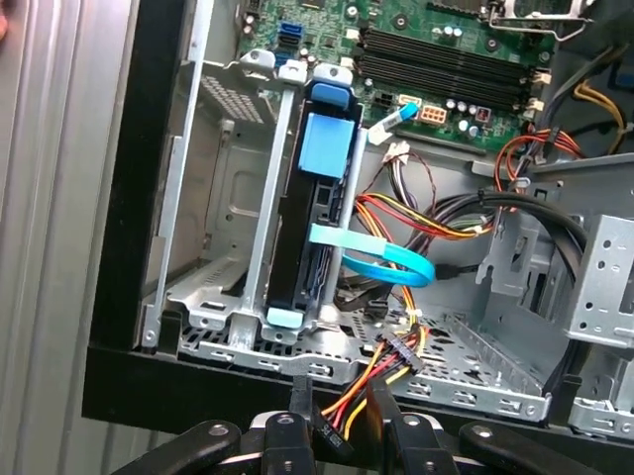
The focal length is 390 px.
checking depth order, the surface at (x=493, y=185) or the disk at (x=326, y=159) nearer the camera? The disk at (x=326, y=159).
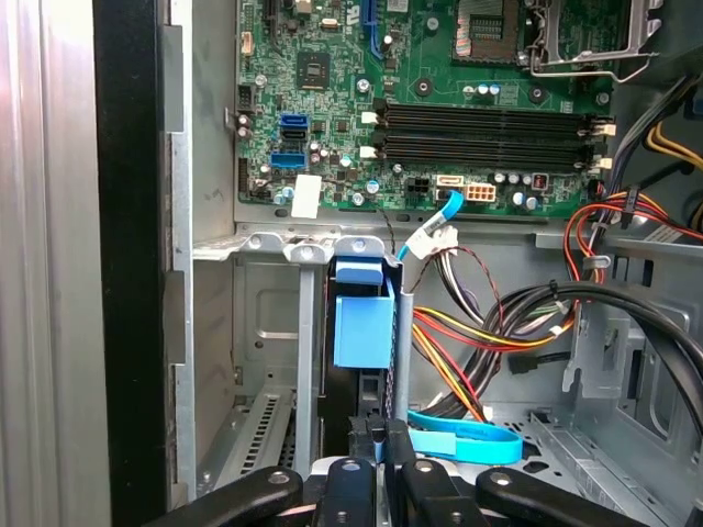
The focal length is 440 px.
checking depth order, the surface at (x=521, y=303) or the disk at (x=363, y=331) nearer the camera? The disk at (x=363, y=331).
